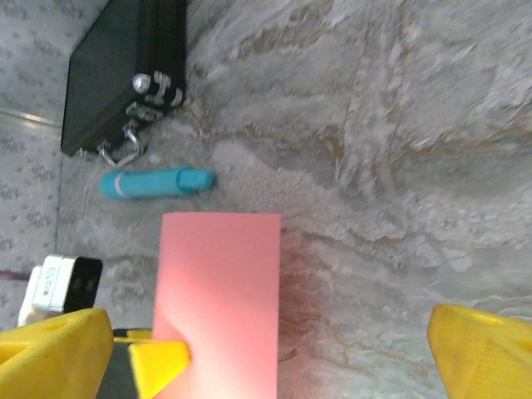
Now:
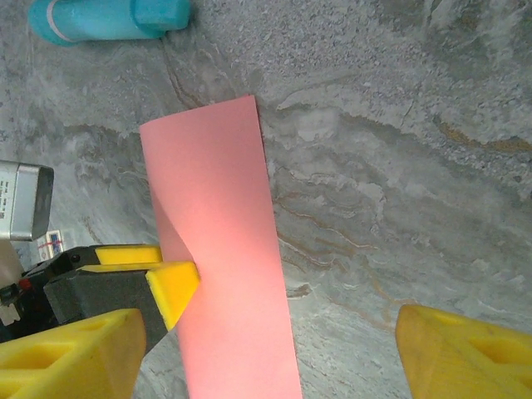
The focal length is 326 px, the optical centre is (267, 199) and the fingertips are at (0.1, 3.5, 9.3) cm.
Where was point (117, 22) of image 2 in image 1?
[165, 186]
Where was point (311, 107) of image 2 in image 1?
[287, 230]
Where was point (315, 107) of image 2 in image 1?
[289, 230]
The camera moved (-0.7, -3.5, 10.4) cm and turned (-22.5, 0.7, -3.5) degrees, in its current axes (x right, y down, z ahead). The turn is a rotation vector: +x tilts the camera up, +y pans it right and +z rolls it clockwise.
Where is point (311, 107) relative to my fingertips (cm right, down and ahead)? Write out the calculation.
Match in image 1: (287, 230)
Lens distortion: small
Without the rotation = (287, 230) rotated by (22.5, -0.7, 3.5) degrees = (286, 100)
Shift in x = 286 - 311 = -25 px
Pixels from centre = 286 - 267 = 19 px
Depth = (focal length * move right - pixels from centre * move ahead) / shift = (326 * (-0.7) - 19 * 10.4) / (-25) = (-228.2 - 197.6) / (-25) = -425.8 / (-25) = 17.0 cm
Right of the camera = (x - centre x) * depth / focal length = (311 - 267) * 17.0 / 326 = 2.3 cm
Down from the camera = (y - centre y) * depth / focal length = (107 - 199) * 17.0 / 326 = -4.8 cm
Offset = (right, down, depth) - fingertips = (2.3, -4.8, 17.0) - (0.1, 3.5, 9.3) = (2.2, -8.3, 7.7) cm
Between the fingers? no
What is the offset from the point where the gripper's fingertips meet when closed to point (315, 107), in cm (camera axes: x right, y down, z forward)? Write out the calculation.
Match in image 1: (289, 230)
Lens distortion: small
Without the rotation = (289, 230) rotated by (22.5, -0.7, 3.5) degrees = (288, 100)
Shift in x = 288 - 315 = -27 px
Pixels from centre = 288 - 267 = 21 px
Depth = (focal length * move right - pixels from centre * move ahead) / shift = (326 * (-0.7) - 21 * 10.4) / (-27) = (-228.2 - 218.4) / (-27) = -446.6 / (-27) = 16.5 cm
Right of the camera = (x - centre x) * depth / focal length = (315 - 267) * 16.5 / 326 = 2.4 cm
Down from the camera = (y - centre y) * depth / focal length = (107 - 199) * 16.5 / 326 = -4.7 cm
Offset = (right, down, depth) - fingertips = (2.4, -4.7, 16.5) - (0.1, 3.5, 9.3) = (2.3, -8.2, 7.2) cm
Between the fingers? no
